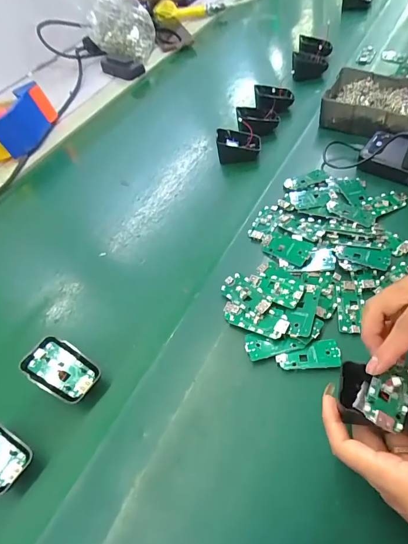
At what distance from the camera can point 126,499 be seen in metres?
0.287

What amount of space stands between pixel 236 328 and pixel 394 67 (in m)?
0.699

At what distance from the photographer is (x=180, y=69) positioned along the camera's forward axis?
37.56 inches

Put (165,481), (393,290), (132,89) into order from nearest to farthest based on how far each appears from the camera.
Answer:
(393,290) < (165,481) < (132,89)

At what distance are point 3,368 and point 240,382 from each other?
1.090 ft

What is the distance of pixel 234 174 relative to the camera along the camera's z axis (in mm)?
568

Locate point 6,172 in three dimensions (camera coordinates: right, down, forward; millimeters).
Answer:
(-317, -157, 657)

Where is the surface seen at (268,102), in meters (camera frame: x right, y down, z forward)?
(0.118, -0.286, 0.630)

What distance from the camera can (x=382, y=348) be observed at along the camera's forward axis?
0.249m

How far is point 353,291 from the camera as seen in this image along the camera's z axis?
37.5 cm

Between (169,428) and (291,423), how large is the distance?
0.376ft

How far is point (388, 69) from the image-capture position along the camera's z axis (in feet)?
2.388

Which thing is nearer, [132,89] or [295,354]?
[295,354]

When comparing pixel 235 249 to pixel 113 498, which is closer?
pixel 113 498

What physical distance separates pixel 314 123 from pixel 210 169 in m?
0.194

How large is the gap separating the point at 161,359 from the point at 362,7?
3.417ft

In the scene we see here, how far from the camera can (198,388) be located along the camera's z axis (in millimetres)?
340

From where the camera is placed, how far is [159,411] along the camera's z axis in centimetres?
33.1

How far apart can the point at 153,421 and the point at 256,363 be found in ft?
0.366

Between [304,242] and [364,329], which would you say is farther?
[304,242]

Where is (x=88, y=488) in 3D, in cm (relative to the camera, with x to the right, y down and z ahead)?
(-9.7, 18.8, 30.2)

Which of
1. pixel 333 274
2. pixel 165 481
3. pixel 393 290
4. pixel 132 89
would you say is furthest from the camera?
pixel 132 89

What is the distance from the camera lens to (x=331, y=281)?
388mm
